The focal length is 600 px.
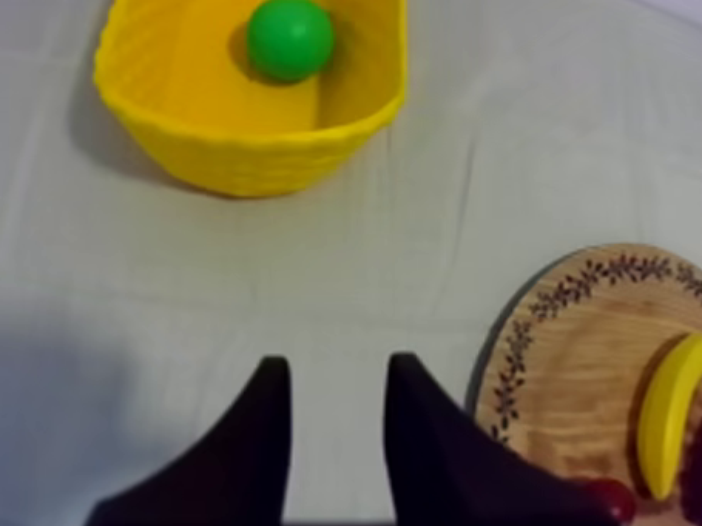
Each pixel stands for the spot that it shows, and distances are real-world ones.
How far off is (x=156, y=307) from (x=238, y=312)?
2.35 inches

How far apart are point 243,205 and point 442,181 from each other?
0.535 feet

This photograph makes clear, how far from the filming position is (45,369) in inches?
15.08

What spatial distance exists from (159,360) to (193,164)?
14.0cm

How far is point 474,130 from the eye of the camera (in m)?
0.51

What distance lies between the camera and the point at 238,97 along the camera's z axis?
0.46 meters

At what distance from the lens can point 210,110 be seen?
45.1 cm

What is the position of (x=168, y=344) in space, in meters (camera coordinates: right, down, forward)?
(-0.128, 0.058, 0.407)

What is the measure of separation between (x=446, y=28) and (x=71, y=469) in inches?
19.67

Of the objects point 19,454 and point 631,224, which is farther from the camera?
point 631,224

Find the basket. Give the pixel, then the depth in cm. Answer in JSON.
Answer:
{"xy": [230, 148], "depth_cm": 33.9}

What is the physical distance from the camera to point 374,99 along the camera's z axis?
38.7 cm

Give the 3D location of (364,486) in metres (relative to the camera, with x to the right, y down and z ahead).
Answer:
(0.010, 0.157, 0.399)

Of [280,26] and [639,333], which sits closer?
[280,26]

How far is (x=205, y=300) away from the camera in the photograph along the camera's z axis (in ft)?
1.38

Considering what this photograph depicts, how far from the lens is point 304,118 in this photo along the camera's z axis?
1.525 ft

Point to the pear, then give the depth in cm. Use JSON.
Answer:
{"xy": [289, 37], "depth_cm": 41.4}

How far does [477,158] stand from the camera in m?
0.50
